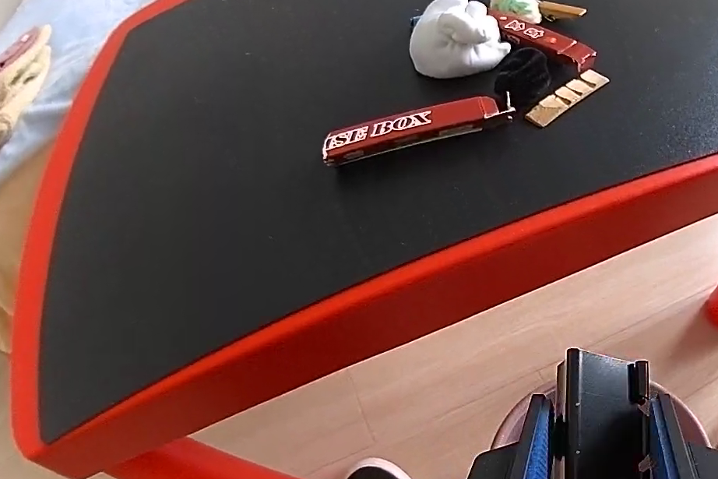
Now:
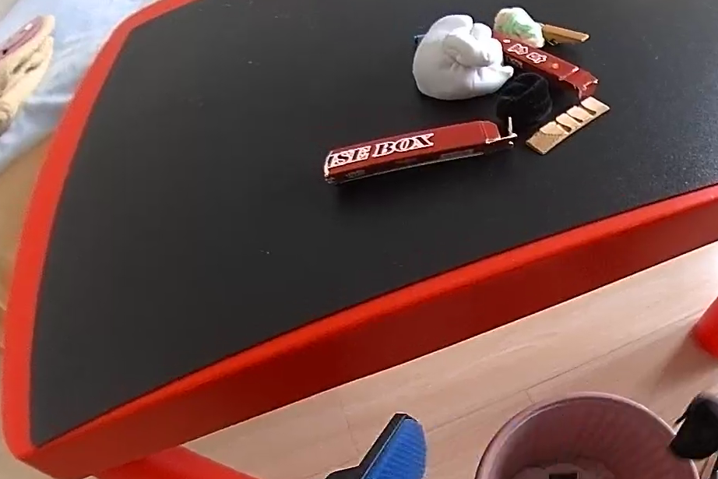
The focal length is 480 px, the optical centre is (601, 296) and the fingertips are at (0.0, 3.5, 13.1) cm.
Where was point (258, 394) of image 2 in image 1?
[267, 377]
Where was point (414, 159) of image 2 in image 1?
[413, 137]
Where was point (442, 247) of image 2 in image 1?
[444, 222]
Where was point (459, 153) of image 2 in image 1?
[458, 129]
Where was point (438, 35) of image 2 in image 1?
[433, 15]
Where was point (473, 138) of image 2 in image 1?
[472, 113]
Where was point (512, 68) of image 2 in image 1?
[509, 44]
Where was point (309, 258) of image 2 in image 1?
[312, 240]
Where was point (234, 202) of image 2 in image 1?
[235, 191]
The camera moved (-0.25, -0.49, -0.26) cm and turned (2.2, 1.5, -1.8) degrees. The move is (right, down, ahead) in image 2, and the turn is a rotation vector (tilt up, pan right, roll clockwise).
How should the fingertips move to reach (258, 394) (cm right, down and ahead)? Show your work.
Same point in image 1: (267, 377)
Lens distortion: too large to triangulate
Estimated depth: about 16.4 cm
Right of the camera: about -14.7 cm
Down from the camera: about 4.2 cm
Offset = (right, down, depth) - fingertips = (-14.7, 4.2, 16.4) - (0.0, 3.5, 13.1) = (-14.7, 0.7, 3.3) cm
If I closed now, would that point be between the fingertips? no
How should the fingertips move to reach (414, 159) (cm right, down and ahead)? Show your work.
Same point in image 1: (413, 137)
Lens distortion: too large to triangulate
Estimated depth: about 20.5 cm
Right of the camera: about -8.7 cm
Down from the camera: about -6.4 cm
Offset = (right, down, depth) - fingertips = (-8.7, -6.4, 20.5) - (0.0, 3.5, 13.1) = (-8.7, -9.9, 7.4) cm
If I closed now, would that point be between the fingertips? no
